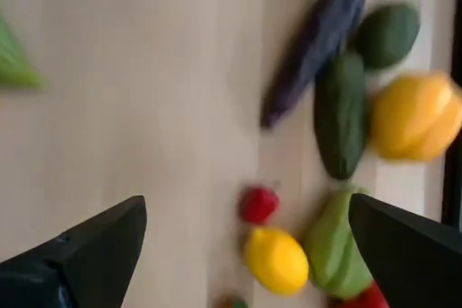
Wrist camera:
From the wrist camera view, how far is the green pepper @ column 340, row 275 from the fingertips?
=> approximately 197 mm
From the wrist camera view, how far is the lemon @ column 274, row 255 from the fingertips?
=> approximately 157 mm
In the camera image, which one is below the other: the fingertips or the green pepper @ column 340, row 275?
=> the green pepper @ column 340, row 275
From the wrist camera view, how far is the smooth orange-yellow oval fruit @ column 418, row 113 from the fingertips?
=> approximately 232 mm
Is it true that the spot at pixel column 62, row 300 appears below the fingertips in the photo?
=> yes
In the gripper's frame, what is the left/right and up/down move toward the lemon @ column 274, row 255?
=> right by 40 mm, down by 106 mm
